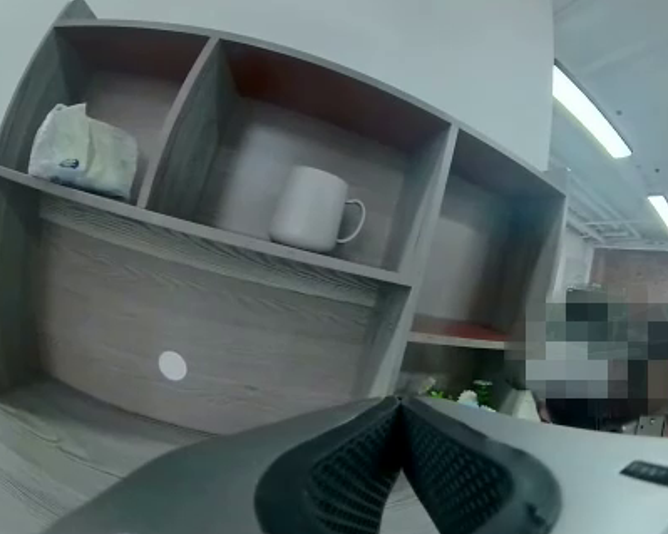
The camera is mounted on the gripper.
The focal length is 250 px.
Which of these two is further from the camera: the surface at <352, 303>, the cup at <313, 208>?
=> the surface at <352, 303>
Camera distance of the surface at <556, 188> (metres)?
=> 0.30 m
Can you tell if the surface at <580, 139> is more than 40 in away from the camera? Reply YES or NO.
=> YES
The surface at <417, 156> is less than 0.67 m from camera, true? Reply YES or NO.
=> YES
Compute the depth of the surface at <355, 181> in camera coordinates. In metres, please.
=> 0.39 m
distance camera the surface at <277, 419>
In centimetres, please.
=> 41 cm
